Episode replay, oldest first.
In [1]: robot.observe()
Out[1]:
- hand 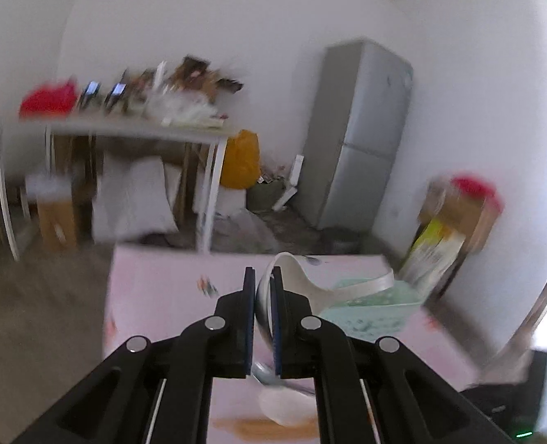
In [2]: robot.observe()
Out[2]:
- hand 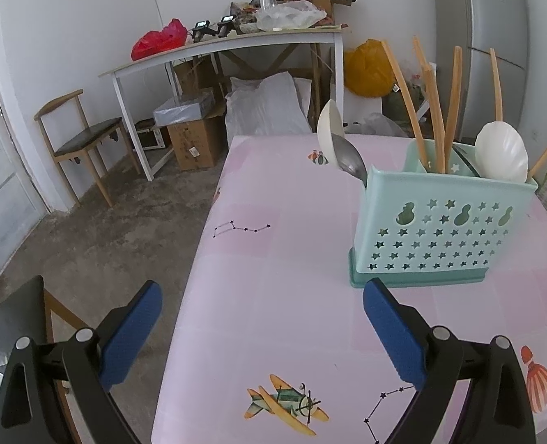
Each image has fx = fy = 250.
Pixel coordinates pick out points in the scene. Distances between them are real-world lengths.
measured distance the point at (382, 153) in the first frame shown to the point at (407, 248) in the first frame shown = 0.8 m
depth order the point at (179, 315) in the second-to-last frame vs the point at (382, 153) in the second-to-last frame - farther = The point at (382, 153) in the second-to-last frame
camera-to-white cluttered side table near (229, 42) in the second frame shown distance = 0.8 m
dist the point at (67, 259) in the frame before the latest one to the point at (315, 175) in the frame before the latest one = 1.9 m
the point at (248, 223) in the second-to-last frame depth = 1.5 m
